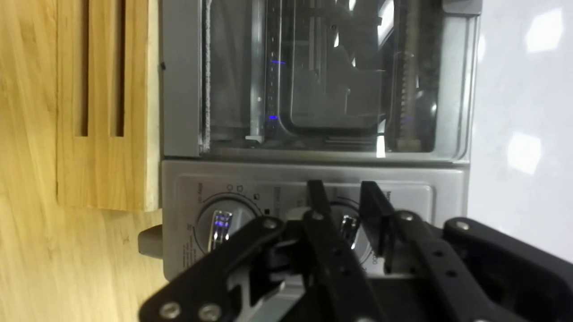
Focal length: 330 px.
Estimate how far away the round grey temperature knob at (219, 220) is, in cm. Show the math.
Actual size ~ 3.4 cm
Edge pixels: (196, 239), (242, 202)
Apparent size = sqrt((242 - 196)**2 + (239 - 202)**2) = 59 px
Distance from the camera = focal length * actual size / apparent size = 330 * 3.4 / 59 = 19.0 cm
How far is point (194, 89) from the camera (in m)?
0.18
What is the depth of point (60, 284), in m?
0.21
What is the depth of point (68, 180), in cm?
19.4
